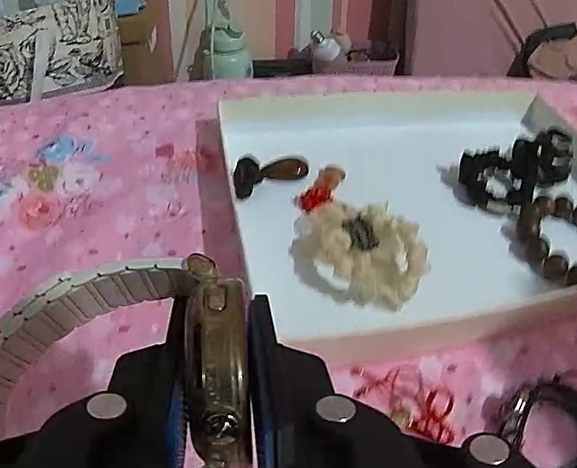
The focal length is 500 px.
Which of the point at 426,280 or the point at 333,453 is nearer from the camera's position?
the point at 333,453

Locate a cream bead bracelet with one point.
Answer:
(362,253)

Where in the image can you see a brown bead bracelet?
[573,241]

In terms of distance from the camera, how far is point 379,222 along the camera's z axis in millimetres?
316

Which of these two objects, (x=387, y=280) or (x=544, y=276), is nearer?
(x=387, y=280)

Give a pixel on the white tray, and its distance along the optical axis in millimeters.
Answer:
(382, 143), 424 millimeters

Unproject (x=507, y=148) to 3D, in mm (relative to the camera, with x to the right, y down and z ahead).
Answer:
(209, -75, 437)

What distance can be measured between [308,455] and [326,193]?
0.956ft

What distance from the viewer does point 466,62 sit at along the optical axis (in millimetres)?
1064

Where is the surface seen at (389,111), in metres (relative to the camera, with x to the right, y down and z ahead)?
(0.093, -0.109, 0.438)

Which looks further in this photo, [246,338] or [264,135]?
[264,135]

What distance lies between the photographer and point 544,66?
3.344 ft

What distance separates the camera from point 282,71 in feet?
3.710

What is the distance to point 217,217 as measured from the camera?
0.346 m

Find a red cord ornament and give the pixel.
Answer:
(419, 399)

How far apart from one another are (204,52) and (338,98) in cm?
72.0

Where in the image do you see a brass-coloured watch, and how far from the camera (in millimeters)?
(217, 379), 82 millimeters

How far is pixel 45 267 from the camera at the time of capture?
0.291 m

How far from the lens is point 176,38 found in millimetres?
1060

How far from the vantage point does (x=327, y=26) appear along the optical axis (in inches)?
43.80

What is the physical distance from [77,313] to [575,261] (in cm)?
34.7

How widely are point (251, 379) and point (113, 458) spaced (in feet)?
0.095
